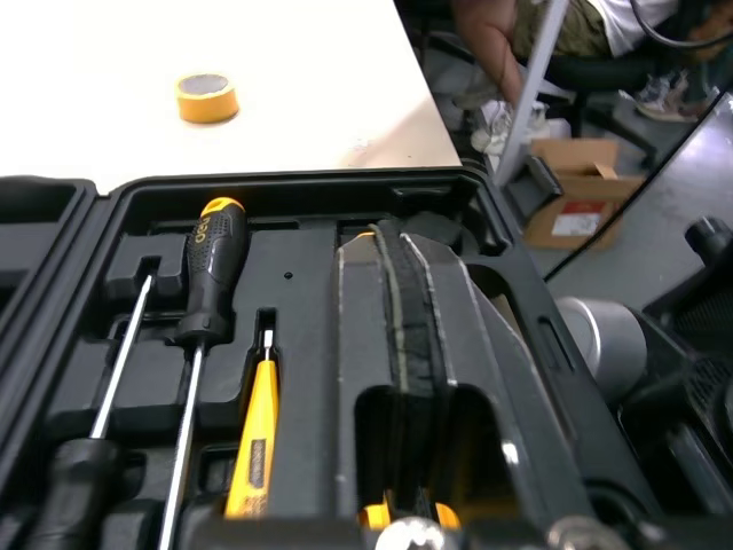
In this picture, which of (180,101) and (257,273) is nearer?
(257,273)

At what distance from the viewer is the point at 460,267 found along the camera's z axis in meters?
0.072

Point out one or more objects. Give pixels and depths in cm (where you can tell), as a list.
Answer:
- yellow tester pen [253,441]: 14.3 cm
- cardboard box [572,206]

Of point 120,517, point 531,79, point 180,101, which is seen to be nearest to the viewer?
point 120,517

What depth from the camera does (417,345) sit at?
60 mm

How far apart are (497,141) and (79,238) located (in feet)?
4.810

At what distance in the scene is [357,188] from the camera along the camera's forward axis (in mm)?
228

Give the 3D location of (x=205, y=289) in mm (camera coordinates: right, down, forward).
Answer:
(-64, 6, 180)

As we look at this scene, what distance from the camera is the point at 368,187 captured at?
22.8 cm

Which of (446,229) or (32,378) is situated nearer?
(32,378)

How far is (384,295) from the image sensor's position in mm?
65

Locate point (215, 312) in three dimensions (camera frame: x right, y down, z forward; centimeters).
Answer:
(-5.8, 1.5, 17.4)

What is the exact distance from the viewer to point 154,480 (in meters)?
0.145

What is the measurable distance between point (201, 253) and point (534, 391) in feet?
0.532

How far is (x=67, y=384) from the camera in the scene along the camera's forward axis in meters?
0.154

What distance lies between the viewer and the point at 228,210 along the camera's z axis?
0.211 meters

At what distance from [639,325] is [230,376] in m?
0.318
